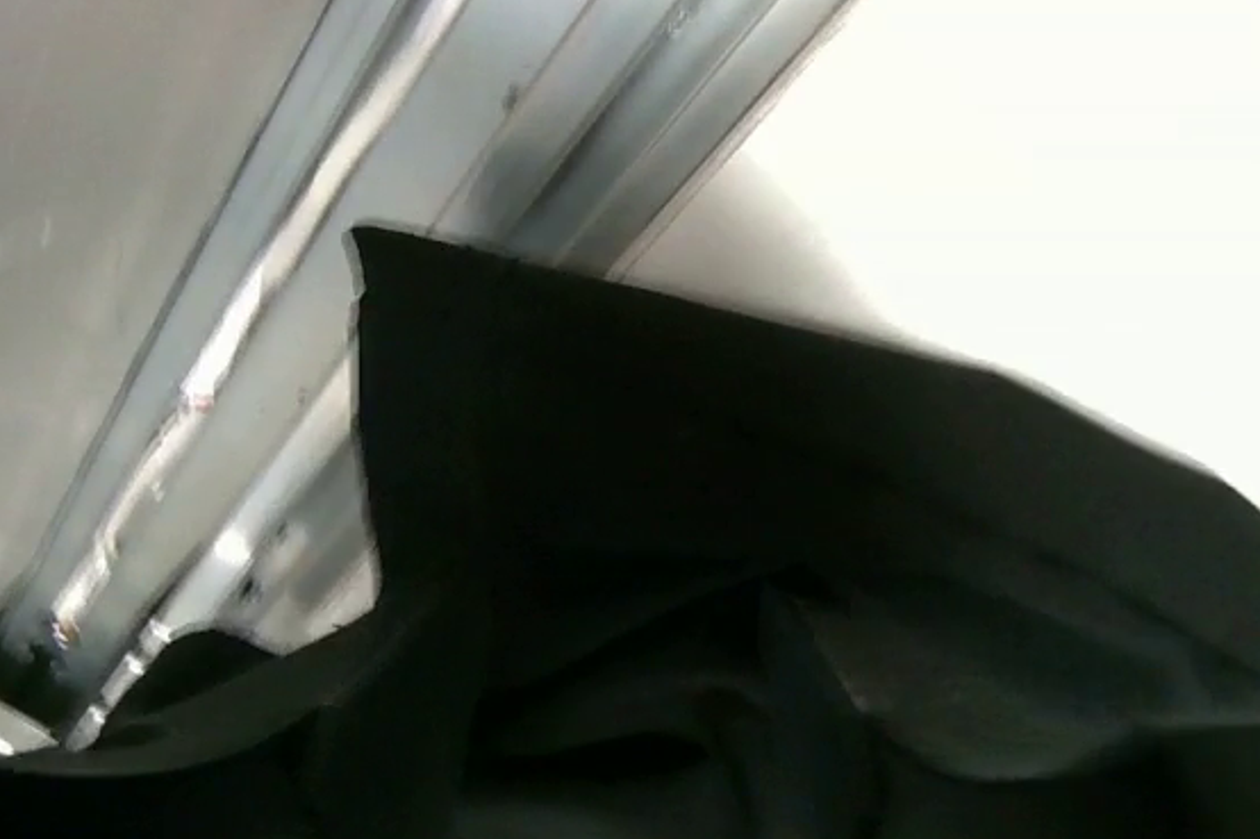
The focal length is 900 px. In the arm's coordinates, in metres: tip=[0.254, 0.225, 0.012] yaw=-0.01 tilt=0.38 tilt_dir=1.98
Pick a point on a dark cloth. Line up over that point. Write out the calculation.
Dark cloth: pixel (585, 753)
Going straight down, the gripper lands at: (619, 577)
Offset right in the image ≈ -0.003 m
Offset up in the image ≈ -0.024 m
Image right, in the arm's axes = (cos(yaw), sin(yaw)) = (cos(-0.01), sin(-0.01)) = (1.000, -0.010)
Image up, in the arm's axes = (-sin(yaw), cos(yaw)) = (0.010, 1.000)
Move = offset right × image right + offset up × image up = -0.003 × (1.000, -0.010) + (-0.024) × (0.010, 1.000) = (-0.003, -0.024) m
Goal = tip + move = (0.254, 0.225) + (-0.003, -0.024) = (0.251, 0.201) m
Length of the move = √((-0.003)² + (-0.024)²) = 0.024 m
Lined up before moving (within 0.02 m)? 0.024 ≥ 0.02, so no
